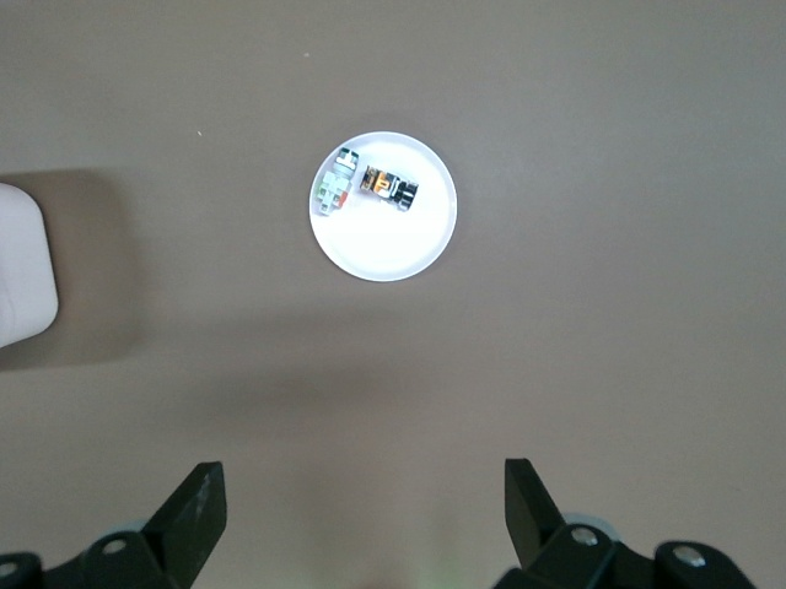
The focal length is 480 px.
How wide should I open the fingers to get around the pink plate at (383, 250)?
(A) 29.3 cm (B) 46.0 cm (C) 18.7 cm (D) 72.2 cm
C
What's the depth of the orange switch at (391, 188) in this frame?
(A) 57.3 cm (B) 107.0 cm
A
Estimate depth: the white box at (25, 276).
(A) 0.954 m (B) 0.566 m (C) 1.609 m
B
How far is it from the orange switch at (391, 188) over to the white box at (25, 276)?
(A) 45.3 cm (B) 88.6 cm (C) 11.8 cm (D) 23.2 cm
A
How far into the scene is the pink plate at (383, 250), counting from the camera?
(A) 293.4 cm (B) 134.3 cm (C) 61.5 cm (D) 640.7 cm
C
